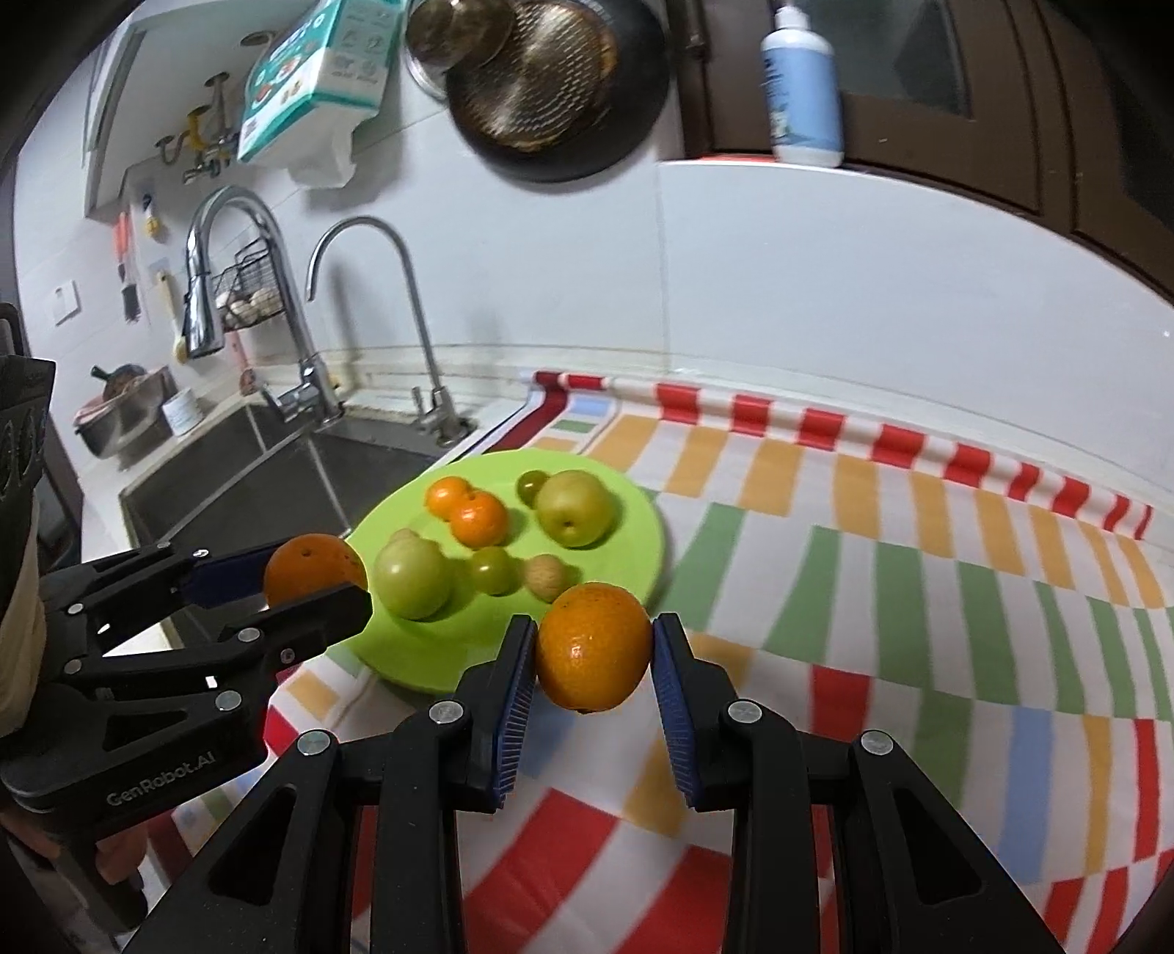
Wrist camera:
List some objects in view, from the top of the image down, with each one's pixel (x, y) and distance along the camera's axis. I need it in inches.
1. chrome faucet: [442, 419]; 17.9 in
2. stainless steel sink: [254, 478]; 19.5 in
3. small green fruit: [528, 485]; 12.6 in
4. small green fruit: [492, 572]; 10.2 in
5. green plate: [431, 654]; 8.9 in

